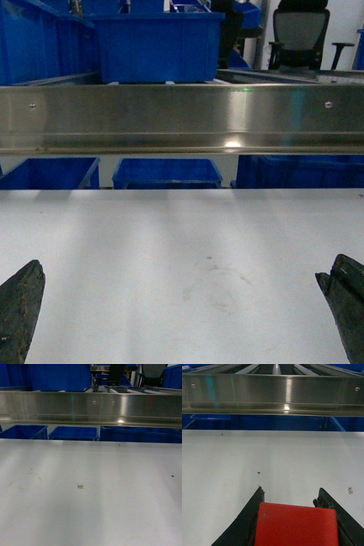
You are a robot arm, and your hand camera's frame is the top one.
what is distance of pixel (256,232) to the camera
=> 0.483 metres.
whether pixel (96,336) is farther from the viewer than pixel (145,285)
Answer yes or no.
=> No.
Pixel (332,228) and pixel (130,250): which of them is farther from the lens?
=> Pixel (332,228).
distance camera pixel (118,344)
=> 0.310 metres.
